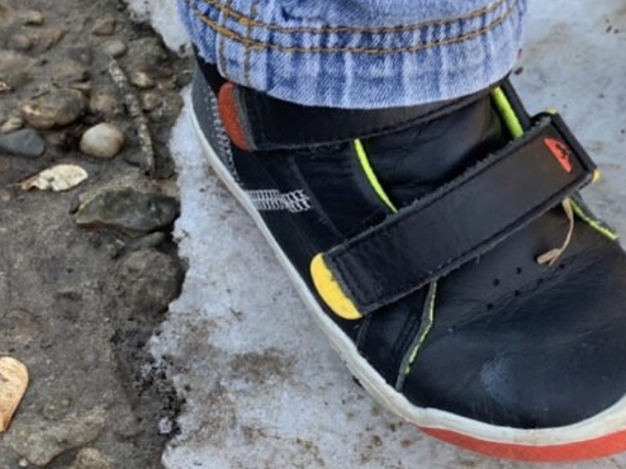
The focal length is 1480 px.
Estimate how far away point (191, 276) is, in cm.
45.9
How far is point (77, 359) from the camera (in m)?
0.436
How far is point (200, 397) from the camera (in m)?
0.431
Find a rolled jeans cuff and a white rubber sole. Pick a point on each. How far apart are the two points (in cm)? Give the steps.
Rolled jeans cuff: pixel (345, 52), depth: about 37.5 cm
White rubber sole: pixel (624, 415), depth: about 38.3 cm
Gap in the image plane: about 11.8 cm
Depth gap = 38.3 - 37.5 = 0.8 cm
Straight-line distance = sqrt(gap in the image plane^2 + depth gap^2) = sqrt(11.8^2 + 0.8^2) = 11.8 cm
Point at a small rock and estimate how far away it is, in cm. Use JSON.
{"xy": [128, 212], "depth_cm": 46.8}
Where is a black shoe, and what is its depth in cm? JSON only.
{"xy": [460, 268], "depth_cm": 40.0}
